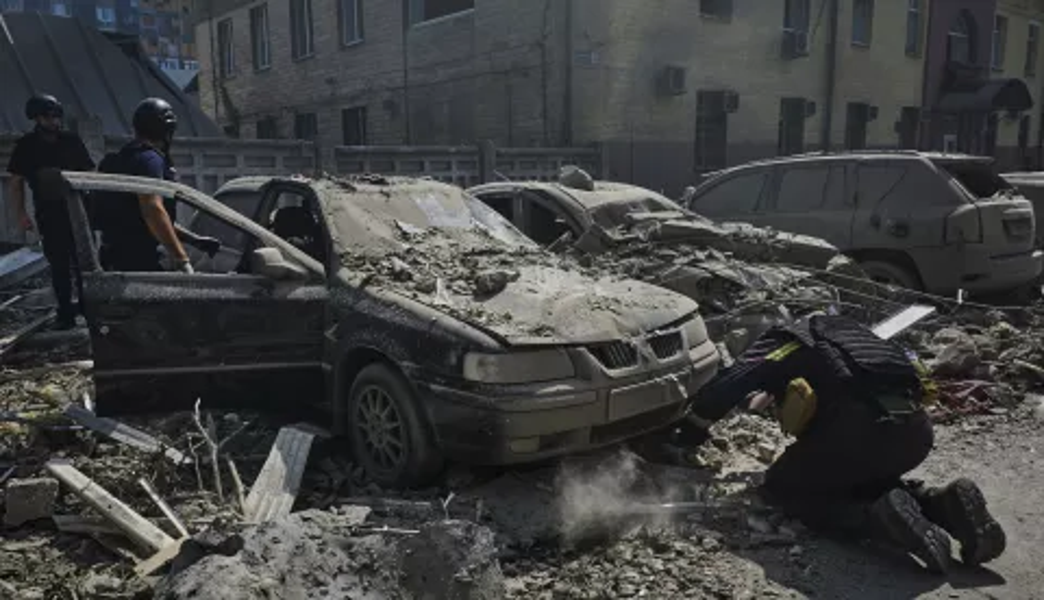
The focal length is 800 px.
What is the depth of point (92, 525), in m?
3.49
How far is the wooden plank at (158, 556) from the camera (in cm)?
321.3
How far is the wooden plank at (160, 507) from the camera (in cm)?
355.5
